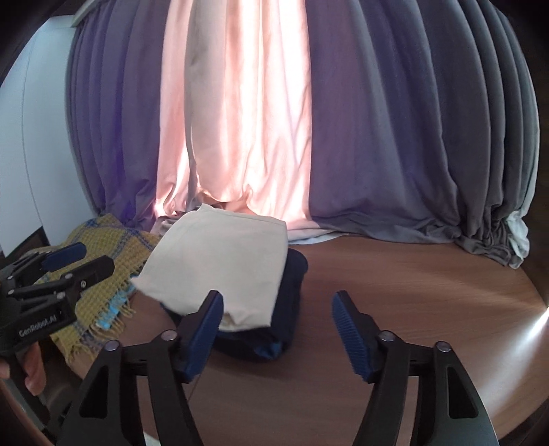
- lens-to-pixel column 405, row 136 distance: 0.443 m
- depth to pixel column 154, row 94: 0.463 m
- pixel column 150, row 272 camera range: 0.258 m
